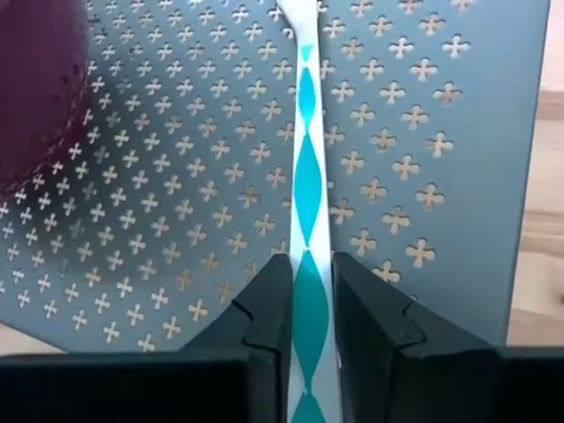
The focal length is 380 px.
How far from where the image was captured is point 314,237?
0.106 m

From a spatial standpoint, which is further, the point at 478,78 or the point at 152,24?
the point at 152,24

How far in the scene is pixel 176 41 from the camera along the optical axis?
0.150m

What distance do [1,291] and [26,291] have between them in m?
0.014

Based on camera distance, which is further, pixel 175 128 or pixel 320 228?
pixel 175 128

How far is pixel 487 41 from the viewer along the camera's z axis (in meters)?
0.111

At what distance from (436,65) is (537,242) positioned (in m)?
0.150

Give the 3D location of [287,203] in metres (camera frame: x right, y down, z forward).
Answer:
(0.002, -0.002, 0.118)

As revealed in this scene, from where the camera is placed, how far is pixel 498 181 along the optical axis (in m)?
0.102

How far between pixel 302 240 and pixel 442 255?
37mm

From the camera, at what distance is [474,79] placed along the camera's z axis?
110 millimetres

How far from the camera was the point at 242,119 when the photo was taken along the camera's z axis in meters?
0.130

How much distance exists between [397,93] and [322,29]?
3.5 centimetres

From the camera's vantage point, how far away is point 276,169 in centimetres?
12.1

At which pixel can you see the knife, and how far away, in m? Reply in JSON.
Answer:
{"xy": [308, 187], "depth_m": 0.111}

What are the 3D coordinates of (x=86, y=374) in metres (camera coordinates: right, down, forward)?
(-0.018, 0.015, 0.035)

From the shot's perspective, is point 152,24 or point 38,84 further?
point 152,24

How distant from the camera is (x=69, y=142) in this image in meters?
0.155
